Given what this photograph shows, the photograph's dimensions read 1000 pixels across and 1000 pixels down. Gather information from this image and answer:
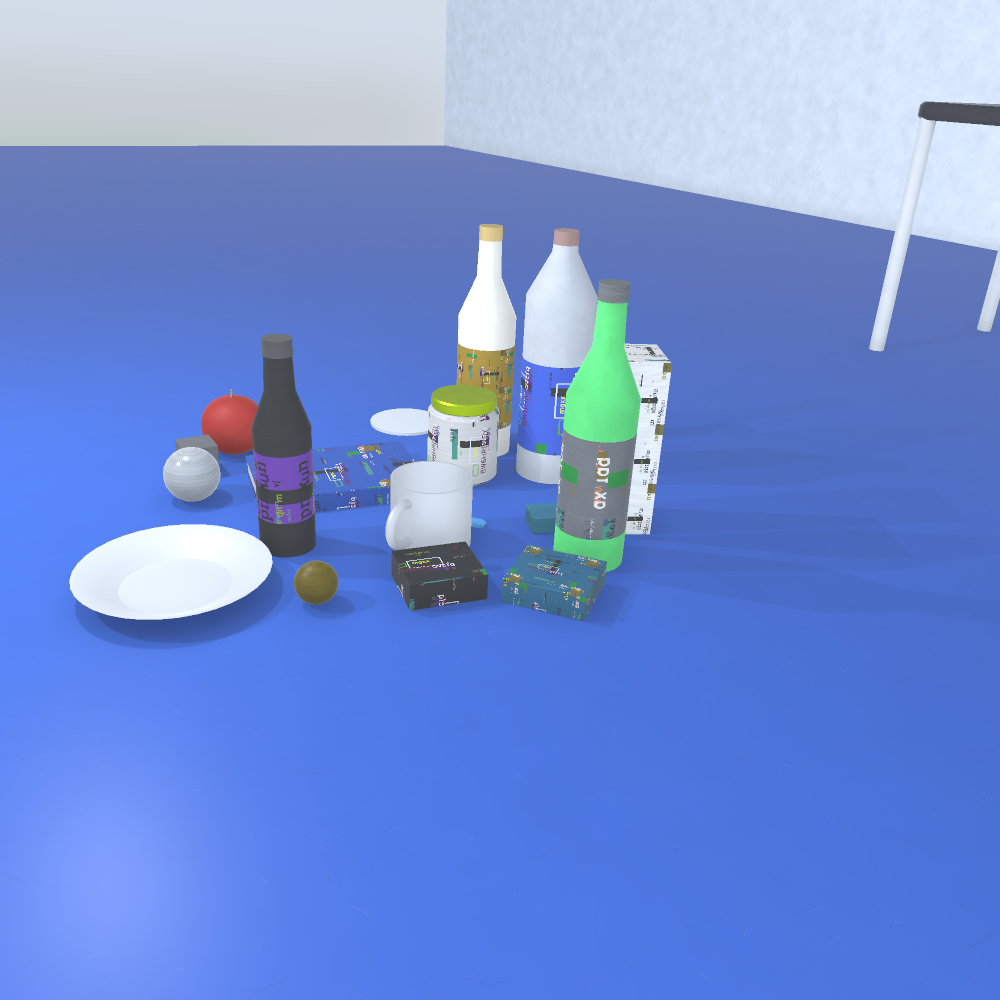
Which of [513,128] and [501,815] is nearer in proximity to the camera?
[501,815]

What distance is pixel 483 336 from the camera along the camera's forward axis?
1190 mm

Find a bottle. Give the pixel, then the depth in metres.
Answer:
(599, 439), 0.923 metres

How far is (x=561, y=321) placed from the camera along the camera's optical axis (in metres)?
1.103

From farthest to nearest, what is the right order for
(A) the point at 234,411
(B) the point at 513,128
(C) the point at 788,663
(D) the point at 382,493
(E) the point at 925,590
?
(B) the point at 513,128 > (A) the point at 234,411 > (D) the point at 382,493 > (E) the point at 925,590 > (C) the point at 788,663

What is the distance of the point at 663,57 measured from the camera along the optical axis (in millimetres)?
4155

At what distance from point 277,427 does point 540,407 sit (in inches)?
14.07

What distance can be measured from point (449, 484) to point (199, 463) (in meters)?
0.290

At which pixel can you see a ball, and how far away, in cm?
[316,582], 88.1 cm

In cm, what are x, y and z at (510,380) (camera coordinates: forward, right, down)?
(123.7, 1.4, -16.0)

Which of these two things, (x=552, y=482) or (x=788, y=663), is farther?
(x=552, y=482)

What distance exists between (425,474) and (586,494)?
0.199 meters

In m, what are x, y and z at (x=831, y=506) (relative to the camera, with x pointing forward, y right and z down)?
(1.172, 0.419, 0.008)

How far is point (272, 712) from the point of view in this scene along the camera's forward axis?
0.755m

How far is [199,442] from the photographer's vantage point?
115.5cm

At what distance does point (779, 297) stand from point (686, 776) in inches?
70.74

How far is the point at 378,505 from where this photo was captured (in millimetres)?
1113

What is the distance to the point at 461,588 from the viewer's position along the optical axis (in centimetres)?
91.3

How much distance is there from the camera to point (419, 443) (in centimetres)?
129.8
